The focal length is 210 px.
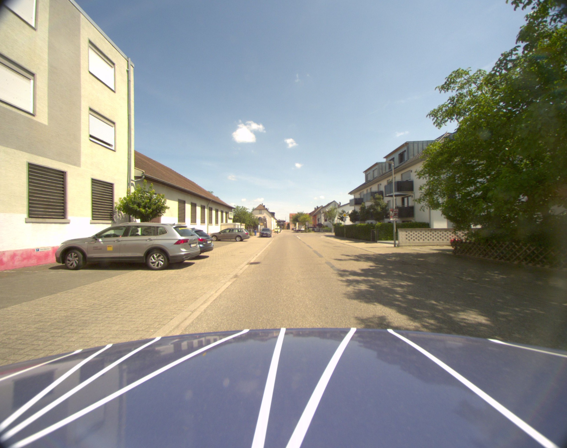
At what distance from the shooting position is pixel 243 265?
9.25 m

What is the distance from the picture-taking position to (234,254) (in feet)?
42.8

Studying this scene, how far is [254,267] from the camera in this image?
8.98 m

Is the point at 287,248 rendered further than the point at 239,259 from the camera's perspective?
Yes

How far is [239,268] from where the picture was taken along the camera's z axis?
8487 mm

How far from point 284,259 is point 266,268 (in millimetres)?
2270

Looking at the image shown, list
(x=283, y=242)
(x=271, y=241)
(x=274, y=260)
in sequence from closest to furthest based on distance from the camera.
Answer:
1. (x=274, y=260)
2. (x=283, y=242)
3. (x=271, y=241)

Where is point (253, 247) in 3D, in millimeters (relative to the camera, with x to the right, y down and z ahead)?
(-2497, 1922, 17085)

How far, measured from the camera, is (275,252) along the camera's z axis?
1383cm

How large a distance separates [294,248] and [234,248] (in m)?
4.87

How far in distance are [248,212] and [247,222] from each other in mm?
2354

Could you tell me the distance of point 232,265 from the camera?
9341 millimetres

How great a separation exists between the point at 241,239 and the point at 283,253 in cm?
1119

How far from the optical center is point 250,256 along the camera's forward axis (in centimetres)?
1208

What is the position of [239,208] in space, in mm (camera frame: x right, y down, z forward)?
(-9476, -3283, 45195)

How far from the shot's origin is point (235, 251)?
14491 mm

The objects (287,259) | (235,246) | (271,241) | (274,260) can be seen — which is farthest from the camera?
(271,241)

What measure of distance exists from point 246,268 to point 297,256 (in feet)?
14.3

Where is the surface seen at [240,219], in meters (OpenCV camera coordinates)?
(-9.17, -1.00, 43.82)

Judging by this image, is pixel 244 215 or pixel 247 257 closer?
pixel 247 257

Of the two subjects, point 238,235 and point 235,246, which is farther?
point 238,235

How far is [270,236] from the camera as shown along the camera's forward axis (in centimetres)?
3286

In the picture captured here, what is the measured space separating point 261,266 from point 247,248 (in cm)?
763
